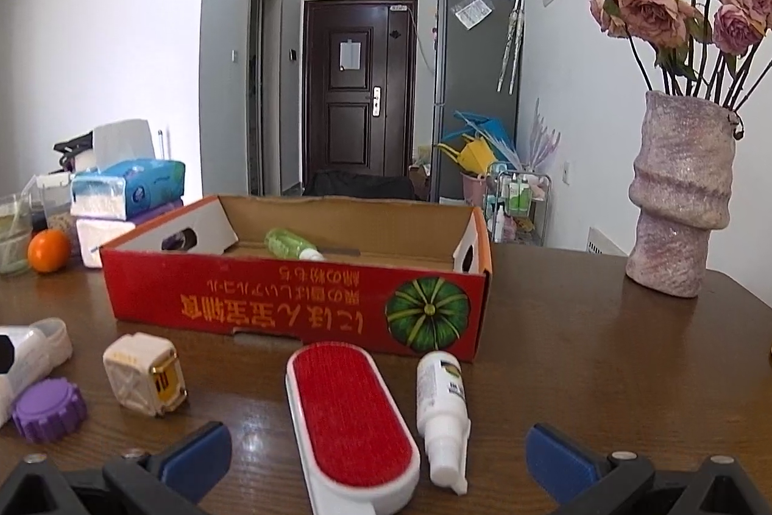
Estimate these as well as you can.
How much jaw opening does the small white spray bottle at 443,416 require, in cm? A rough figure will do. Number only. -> 3
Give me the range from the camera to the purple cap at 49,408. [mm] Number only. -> 229
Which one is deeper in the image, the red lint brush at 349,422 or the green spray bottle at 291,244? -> green spray bottle
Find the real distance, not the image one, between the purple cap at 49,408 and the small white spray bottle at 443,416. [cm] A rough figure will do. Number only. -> 25
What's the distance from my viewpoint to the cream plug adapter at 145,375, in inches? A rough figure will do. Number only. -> 10
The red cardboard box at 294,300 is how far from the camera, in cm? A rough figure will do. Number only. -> 33
